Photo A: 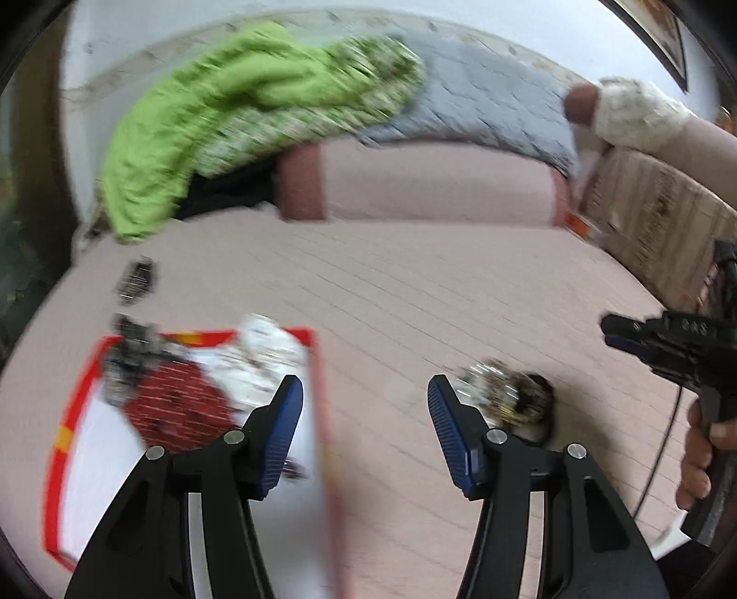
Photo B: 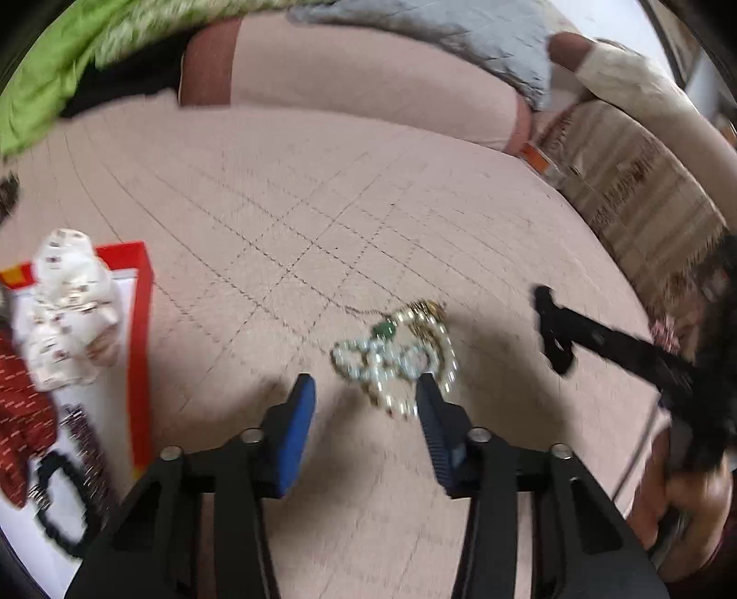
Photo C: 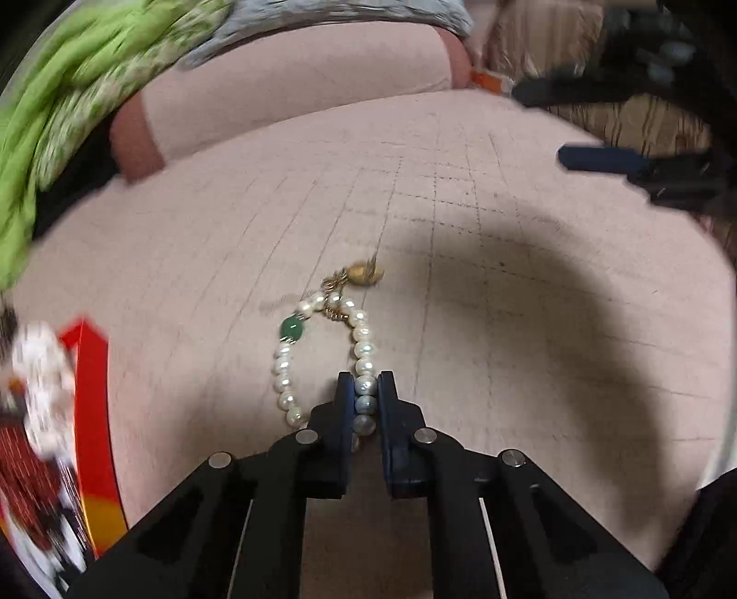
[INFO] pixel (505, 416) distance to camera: 11 centimeters.
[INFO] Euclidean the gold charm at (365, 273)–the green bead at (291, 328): 5 centimeters.
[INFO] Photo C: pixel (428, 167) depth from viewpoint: 24 centimeters.
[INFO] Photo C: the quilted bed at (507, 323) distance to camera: 14 centimeters.
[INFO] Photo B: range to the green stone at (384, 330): 18 centimeters.
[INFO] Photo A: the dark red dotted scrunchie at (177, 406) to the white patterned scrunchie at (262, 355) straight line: 8 centimeters.
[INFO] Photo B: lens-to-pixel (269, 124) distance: 31 centimeters.
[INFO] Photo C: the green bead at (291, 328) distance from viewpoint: 15 centimeters.
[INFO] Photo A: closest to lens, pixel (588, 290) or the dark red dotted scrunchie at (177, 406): The dark red dotted scrunchie at (177, 406).
